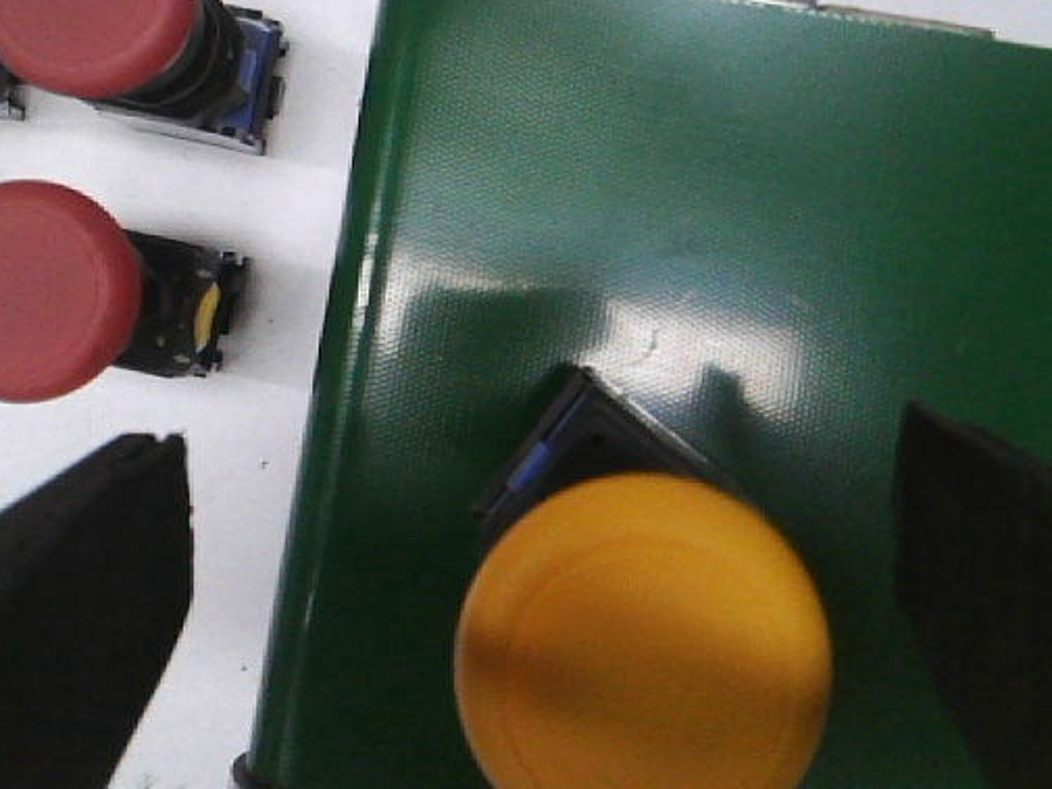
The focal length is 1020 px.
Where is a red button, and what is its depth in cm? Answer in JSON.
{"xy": [28, 273], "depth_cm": 17.4}
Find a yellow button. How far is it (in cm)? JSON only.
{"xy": [644, 644], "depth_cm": 11.5}
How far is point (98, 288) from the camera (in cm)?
17.4
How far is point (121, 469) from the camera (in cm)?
8.7
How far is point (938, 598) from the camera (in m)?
0.10
